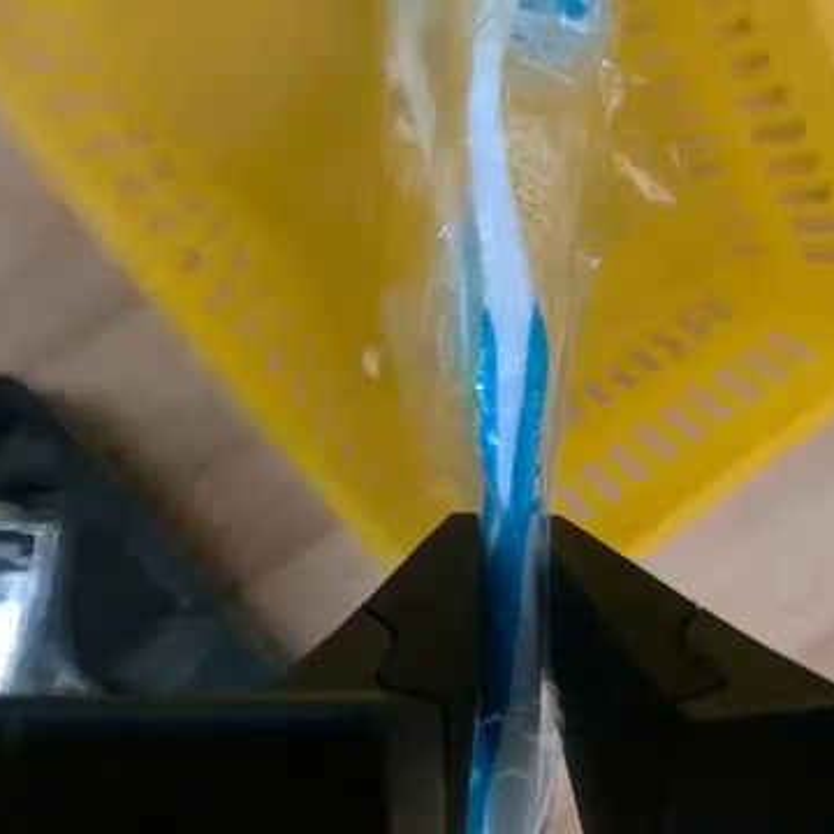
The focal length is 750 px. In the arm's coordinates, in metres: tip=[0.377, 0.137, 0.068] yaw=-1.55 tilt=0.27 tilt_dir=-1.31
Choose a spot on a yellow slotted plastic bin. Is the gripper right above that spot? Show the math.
Yellow slotted plastic bin: pixel (195, 116)
Where the gripper would land: (402, 415)
Error right in the image ≈ -0.042 m
Error up in the image ≈ 0.066 m
Image right, in the arm's axes = (cos(yaw), sin(yaw)) = (cos(-1.55), sin(-1.55)) = (0.021, -1.000)
Image up, in the arm's axes = (-sin(yaw), cos(yaw)) = (1.000, 0.021)
Move = error right × image right + error up × image up = -0.042 × (0.021, -1.000) + 0.066 × (1.000, 0.021) = (0.065, 0.043) m
Target = tip + move = (0.377, 0.137) + (0.065, 0.043) = (0.442, 0.180) m
Distance to move = √(0.065² + 0.043²) = 0.078 m
Lined up (within 0.02 m)? 0.078 ≥ 0.02, so no
